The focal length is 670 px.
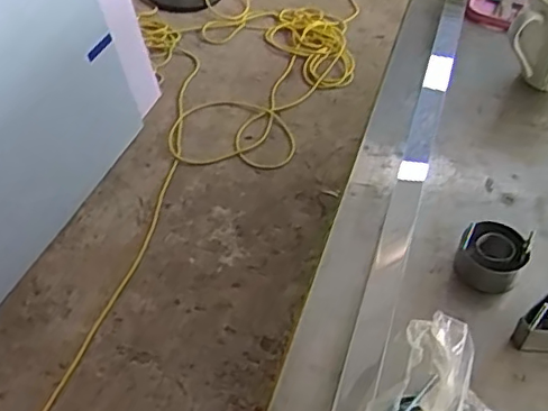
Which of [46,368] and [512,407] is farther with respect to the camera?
[46,368]

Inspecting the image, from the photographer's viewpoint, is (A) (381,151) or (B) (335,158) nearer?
(A) (381,151)

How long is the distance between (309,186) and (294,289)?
0.336 metres

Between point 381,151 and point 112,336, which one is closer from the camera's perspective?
point 381,151

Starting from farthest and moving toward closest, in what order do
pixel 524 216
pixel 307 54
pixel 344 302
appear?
pixel 307 54, pixel 524 216, pixel 344 302

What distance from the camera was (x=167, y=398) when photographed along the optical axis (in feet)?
4.301

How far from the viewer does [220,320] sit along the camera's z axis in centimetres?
142.4

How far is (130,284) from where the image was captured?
1458mm

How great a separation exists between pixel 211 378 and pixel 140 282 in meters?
0.276

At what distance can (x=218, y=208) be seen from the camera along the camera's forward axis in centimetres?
160.4

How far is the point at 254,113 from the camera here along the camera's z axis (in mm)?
1912

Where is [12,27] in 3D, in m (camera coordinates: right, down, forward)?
(-0.561, -0.383, 1.479)

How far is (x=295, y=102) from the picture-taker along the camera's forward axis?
207.2 centimetres

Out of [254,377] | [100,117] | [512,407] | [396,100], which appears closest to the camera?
[512,407]

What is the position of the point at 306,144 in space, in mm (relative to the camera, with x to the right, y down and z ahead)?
(89, -169, 1860)

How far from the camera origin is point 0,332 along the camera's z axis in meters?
1.401

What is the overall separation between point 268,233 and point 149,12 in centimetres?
97.5

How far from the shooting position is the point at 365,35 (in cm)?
237.2

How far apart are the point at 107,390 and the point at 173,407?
0.140 meters

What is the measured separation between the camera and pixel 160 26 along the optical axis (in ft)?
7.027

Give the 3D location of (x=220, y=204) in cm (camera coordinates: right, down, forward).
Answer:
(-12.8, -0.2, 163.2)

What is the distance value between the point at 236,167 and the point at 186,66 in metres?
0.478

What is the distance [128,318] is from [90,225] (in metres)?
0.292
